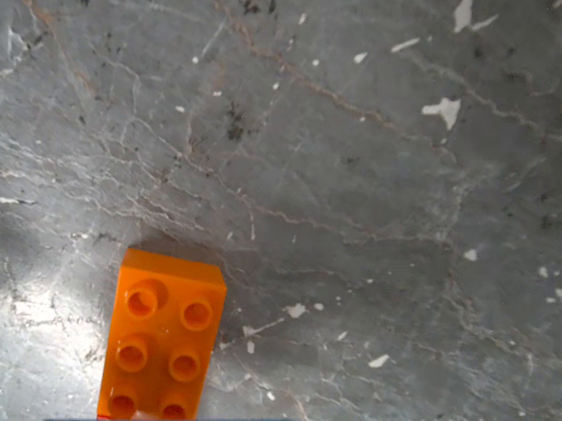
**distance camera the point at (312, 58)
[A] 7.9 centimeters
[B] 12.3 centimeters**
B

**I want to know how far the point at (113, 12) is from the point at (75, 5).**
1.0 centimeters

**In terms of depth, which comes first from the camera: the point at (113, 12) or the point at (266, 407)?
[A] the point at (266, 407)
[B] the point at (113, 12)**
B

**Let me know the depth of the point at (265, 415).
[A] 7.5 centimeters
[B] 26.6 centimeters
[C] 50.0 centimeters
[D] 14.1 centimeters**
D

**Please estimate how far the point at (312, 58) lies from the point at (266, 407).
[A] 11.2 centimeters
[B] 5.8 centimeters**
A

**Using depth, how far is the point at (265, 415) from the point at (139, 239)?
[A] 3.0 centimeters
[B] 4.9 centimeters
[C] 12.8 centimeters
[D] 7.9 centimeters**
D

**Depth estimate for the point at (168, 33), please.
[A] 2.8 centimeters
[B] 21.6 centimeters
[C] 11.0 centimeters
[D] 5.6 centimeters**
C

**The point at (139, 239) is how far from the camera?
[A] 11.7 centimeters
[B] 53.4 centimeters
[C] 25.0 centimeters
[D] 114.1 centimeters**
A

